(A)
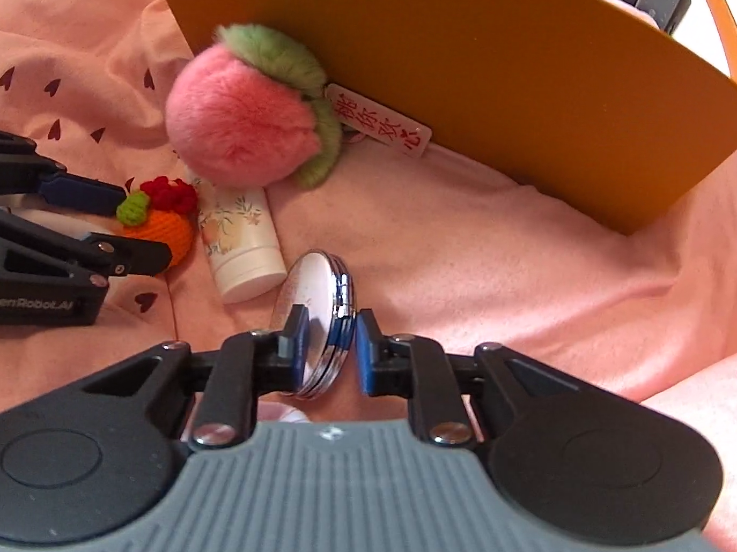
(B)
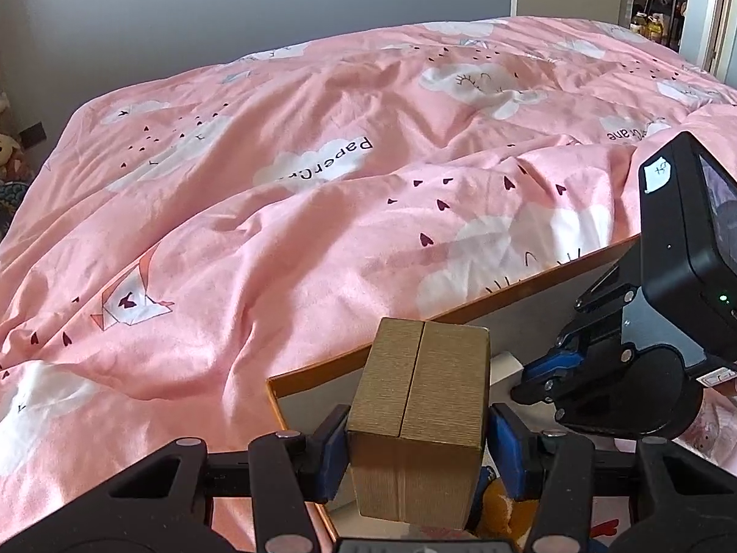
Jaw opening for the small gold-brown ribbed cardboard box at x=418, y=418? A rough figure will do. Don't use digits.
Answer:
four centimetres
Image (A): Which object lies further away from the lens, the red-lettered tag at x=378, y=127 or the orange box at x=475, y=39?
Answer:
the red-lettered tag
